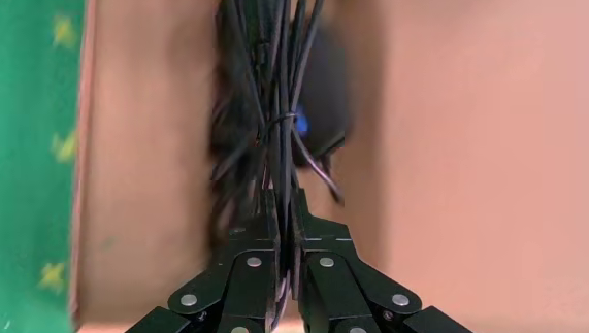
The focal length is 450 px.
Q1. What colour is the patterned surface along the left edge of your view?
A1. Green with yellow stars.

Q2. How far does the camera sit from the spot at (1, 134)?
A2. 234mm

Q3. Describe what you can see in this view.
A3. Your dark gripper jaws are closed around a bundle of thin black cable tied together near the middle. Behind it is a blurry dark object with a small blue spot, over a plain tan or pinkish surface. A green cloth-like surface with yellow stars runs along the left side.

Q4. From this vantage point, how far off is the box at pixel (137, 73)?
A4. 275mm

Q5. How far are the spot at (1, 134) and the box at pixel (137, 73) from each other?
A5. 85mm

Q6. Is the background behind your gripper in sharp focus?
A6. No, it's blurry.

